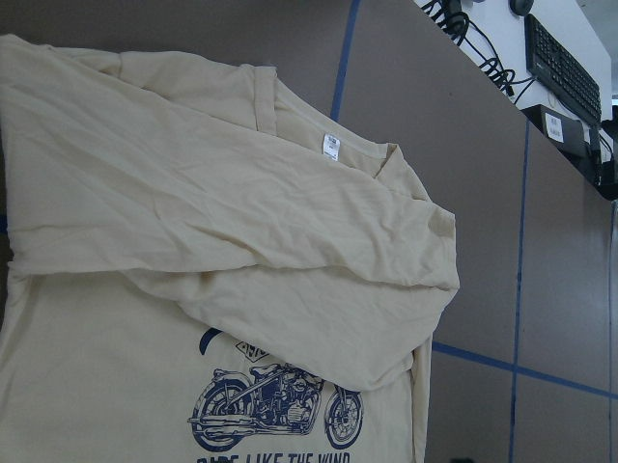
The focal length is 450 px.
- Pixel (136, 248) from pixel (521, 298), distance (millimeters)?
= 571
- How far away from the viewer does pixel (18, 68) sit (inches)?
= 10.3
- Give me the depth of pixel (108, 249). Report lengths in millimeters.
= 274
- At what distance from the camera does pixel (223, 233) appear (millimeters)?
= 338
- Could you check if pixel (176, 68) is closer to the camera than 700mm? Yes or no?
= Yes
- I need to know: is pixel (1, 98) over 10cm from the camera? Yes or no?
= Yes
